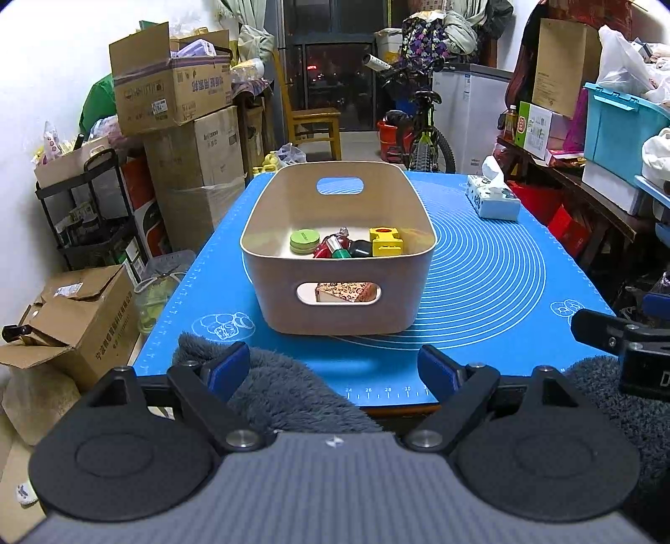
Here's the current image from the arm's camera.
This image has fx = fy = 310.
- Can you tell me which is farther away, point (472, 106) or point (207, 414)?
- Point (472, 106) sits farther back.
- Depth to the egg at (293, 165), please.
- I can't see the egg here.
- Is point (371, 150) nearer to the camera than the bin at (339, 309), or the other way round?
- The bin at (339, 309) is closer.
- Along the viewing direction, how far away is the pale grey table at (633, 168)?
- There isn't a pale grey table in this view.
